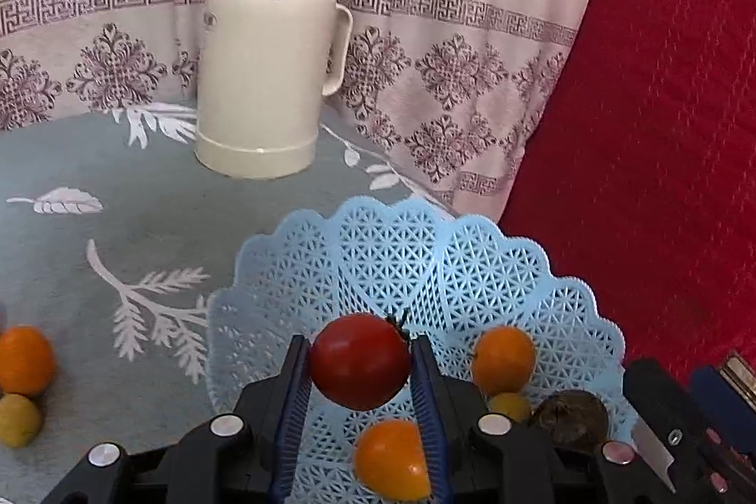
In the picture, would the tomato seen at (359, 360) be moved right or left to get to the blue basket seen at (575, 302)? right
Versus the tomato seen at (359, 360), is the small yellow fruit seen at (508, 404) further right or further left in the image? right
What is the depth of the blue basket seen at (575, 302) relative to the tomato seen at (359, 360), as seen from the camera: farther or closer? farther
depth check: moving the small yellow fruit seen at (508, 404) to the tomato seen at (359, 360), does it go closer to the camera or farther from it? closer
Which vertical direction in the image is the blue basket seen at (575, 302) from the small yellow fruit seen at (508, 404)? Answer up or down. up
